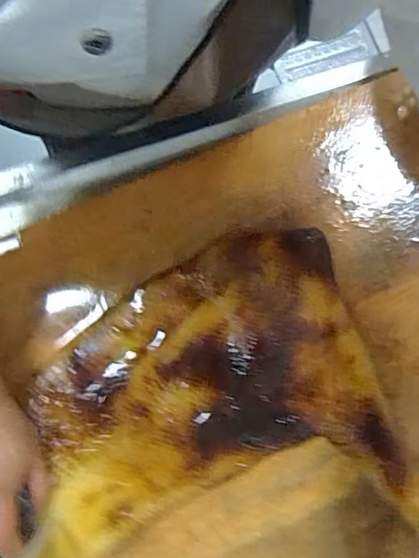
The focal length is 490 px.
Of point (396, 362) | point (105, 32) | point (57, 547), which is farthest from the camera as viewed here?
point (396, 362)

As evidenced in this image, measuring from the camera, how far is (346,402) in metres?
0.437

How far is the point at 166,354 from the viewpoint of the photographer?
1.481 feet

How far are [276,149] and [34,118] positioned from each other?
0.258 meters

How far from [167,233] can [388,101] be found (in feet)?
0.883

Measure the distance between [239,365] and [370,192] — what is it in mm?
213

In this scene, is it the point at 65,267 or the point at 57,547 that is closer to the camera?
the point at 57,547

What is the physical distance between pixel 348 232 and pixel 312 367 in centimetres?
14.0

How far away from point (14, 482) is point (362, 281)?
349mm

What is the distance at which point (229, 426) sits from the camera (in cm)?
43.5

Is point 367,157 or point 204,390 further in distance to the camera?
point 367,157

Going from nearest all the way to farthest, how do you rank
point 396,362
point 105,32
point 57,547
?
point 105,32, point 57,547, point 396,362

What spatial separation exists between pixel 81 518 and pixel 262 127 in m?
0.405

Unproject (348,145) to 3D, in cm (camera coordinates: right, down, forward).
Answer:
(14.0, -13.4, 49.4)

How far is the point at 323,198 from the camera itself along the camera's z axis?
49.0 centimetres

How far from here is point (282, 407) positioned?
436 millimetres

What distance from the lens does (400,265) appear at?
1.567ft

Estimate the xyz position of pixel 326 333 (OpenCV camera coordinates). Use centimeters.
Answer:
(10.5, 4.9, 44.1)

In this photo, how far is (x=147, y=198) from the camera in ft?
1.609

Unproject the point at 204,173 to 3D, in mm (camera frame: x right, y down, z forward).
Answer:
(-5, -107, 495)

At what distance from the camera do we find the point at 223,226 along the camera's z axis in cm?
47.7

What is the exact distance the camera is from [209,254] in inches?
18.45
